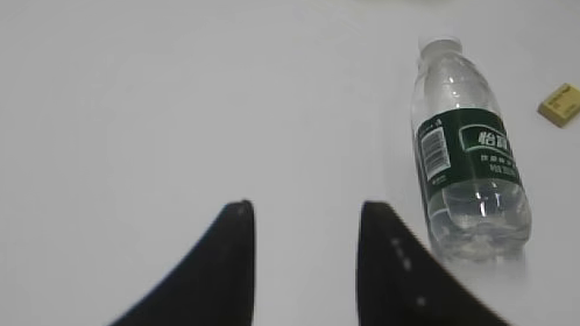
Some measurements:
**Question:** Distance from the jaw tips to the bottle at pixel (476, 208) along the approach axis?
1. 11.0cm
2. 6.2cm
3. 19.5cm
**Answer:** 3.

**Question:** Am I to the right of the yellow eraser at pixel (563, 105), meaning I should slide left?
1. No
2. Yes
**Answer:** 1.

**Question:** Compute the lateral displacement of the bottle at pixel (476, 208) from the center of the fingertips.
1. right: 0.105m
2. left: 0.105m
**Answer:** 1.

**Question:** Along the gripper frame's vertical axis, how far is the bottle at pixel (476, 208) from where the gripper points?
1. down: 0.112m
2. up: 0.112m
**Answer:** 1.

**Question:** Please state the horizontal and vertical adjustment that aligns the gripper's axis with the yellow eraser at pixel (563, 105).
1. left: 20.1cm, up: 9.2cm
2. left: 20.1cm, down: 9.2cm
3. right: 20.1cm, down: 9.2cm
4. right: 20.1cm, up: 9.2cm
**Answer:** 3.

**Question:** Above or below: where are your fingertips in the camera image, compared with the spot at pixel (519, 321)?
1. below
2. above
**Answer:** 2.

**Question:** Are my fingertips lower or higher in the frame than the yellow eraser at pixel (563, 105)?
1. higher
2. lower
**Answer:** 2.

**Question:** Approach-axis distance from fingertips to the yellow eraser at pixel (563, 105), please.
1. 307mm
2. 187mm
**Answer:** 1.

